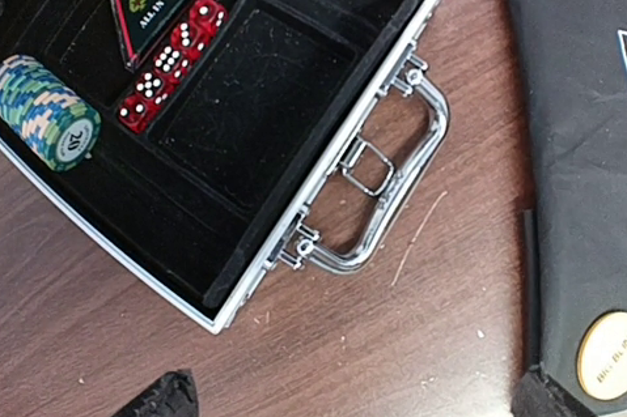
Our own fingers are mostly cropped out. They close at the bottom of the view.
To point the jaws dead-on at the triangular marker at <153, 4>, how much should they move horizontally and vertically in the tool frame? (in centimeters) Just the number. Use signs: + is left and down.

11.9, -8.2

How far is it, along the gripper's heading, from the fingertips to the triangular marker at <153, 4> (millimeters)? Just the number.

182

